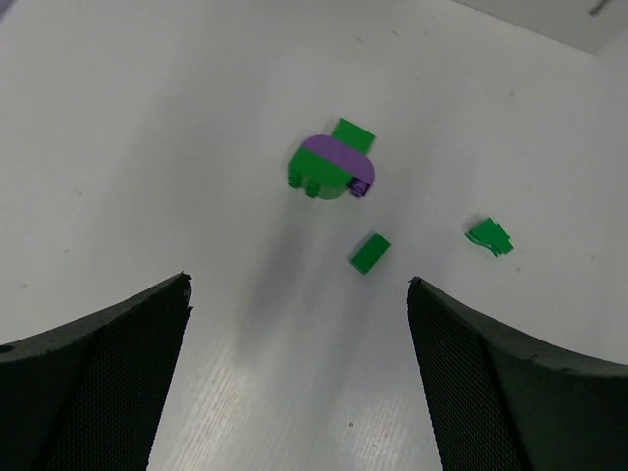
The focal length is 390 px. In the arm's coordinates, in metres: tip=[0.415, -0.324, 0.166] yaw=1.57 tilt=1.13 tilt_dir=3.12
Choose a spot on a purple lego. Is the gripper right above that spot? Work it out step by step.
Purple lego: at (337, 152)
Going straight down, the gripper lands at: (297, 308)
Offset right in the image ≈ 0.027 m
Offset up in the image ≈ 0.117 m
Image right, in the arm's axes = (cos(yaw), sin(yaw)) = (cos(1.57), sin(1.57)) = (0.001, 1.000)
Image up, in the arm's axes = (-sin(yaw), cos(yaw)) = (-1.000, 0.001)
Move = offset right × image right + offset up × image up = 0.027 × (0.001, 1.000) + 0.117 × (-1.000, 0.001) = (-0.117, 0.027) m
New position = tip + move = (0.415, -0.324) + (-0.117, 0.027) = (0.298, -0.297) m
Distance to move = √((-0.117)² + 0.027²) = 0.120 m
Lined up (within 0.02 m)? 0.120 ≥ 0.02, so no
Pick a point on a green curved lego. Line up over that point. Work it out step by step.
Green curved lego: at (324, 181)
Going straight down, the gripper lands at: (297, 308)
Offset right in the image ≈ 0.018 m
Offset up in the image ≈ 0.094 m
Image right, in the arm's axes = (cos(yaw), sin(yaw)) = (cos(1.57), sin(1.57)) = (0.001, 1.000)
Image up, in the arm's axes = (-sin(yaw), cos(yaw)) = (-1.000, 0.001)
Move = offset right × image right + offset up × image up = 0.018 × (0.001, 1.000) + 0.094 × (-1.000, 0.001) = (-0.094, 0.018) m
New position = tip + move = (0.415, -0.324) + (-0.094, 0.018) = (0.321, -0.306) m
Distance to move = √((-0.094)² + 0.018²) = 0.096 m
Lined up already (within 0.02 m)? 0.096 ≥ 0.02, so no
